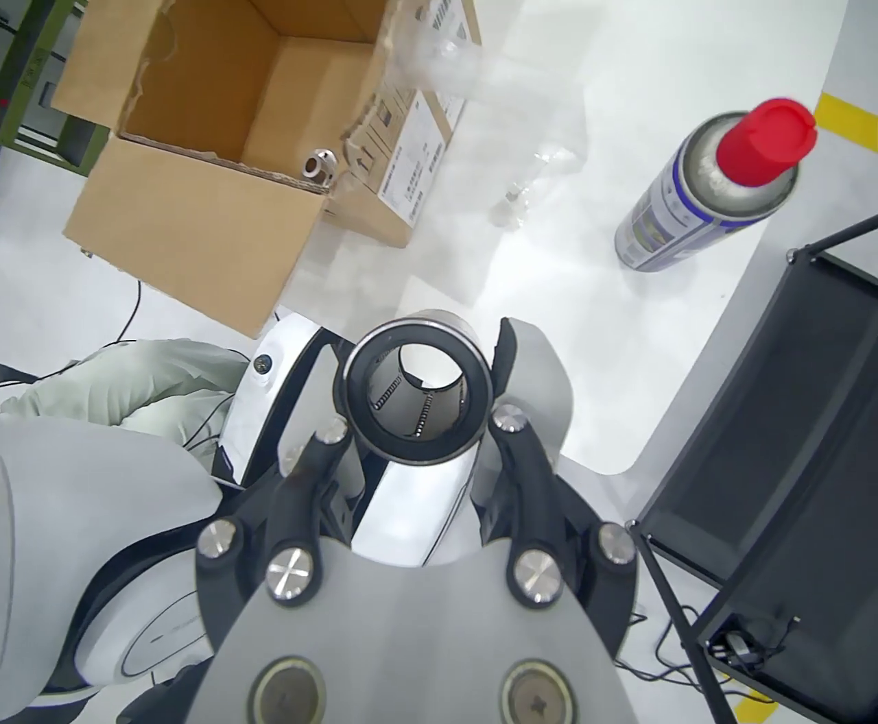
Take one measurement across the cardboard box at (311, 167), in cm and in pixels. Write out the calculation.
Actual size ≈ 36.5 cm
Edges: (95, 167), (437, 167)
Size in pixels = 437 - 95 = 342 px
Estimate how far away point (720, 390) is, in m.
0.778
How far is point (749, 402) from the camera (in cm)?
72.2
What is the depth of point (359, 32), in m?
0.374
